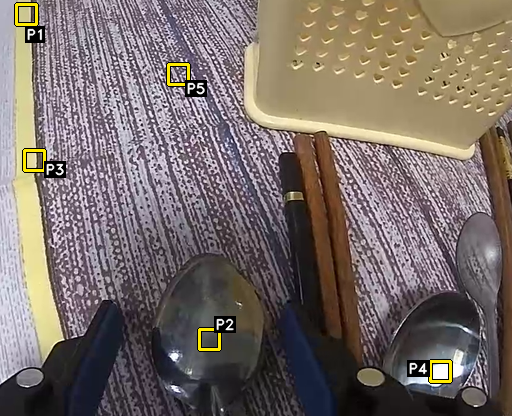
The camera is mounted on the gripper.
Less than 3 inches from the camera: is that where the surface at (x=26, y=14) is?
no
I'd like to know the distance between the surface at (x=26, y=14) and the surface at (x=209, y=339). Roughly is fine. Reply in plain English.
The surface at (x=209, y=339) lies at a distance from the surface at (x=26, y=14) of about 9 inches.
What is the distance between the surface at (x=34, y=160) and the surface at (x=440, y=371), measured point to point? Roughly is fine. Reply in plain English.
The distance of the surface at (x=34, y=160) from the surface at (x=440, y=371) is about 7 inches.
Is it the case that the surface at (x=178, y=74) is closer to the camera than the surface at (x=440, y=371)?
no
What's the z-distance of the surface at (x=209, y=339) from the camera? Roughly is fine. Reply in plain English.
Seen from the camera, the surface at (x=209, y=339) lies at a depth of 4 inches.
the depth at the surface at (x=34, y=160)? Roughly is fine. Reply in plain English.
The camera's distance to the surface at (x=34, y=160) comes out to 6 inches.
